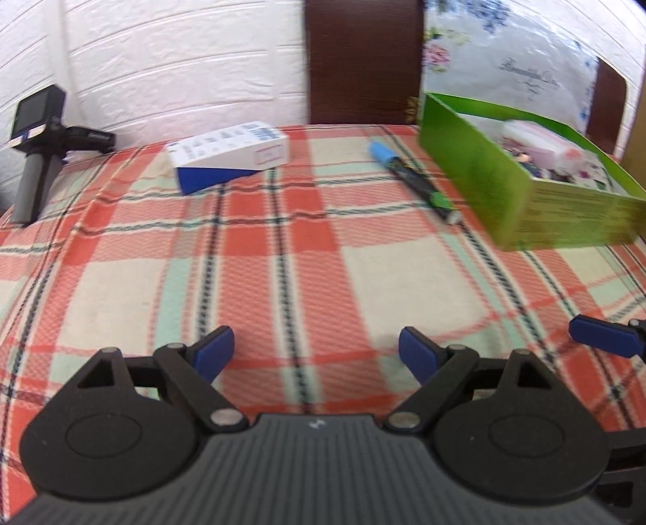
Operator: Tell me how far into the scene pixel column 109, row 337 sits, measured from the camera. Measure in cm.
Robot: 14.7 cm.
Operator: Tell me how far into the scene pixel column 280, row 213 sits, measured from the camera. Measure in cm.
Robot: 23.7 cm.
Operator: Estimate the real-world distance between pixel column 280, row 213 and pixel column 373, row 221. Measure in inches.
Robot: 2.9 in.
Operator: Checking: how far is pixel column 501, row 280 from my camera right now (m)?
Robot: 0.180 m.
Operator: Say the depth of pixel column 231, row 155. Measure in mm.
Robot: 258 mm.
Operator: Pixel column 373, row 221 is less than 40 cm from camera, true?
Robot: Yes.
